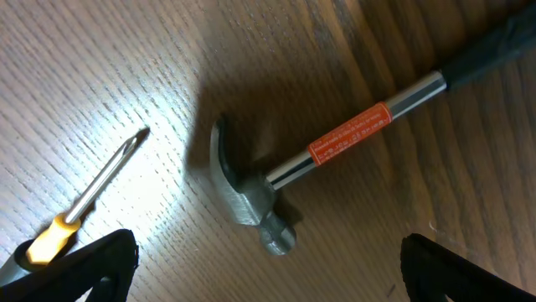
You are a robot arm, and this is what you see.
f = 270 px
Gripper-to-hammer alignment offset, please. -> Left 0.3 inches / up 0.3 inches
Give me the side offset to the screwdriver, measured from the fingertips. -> Left 3.8 inches
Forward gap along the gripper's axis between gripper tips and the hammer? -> 0.9 inches
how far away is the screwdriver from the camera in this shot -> 4.6 inches
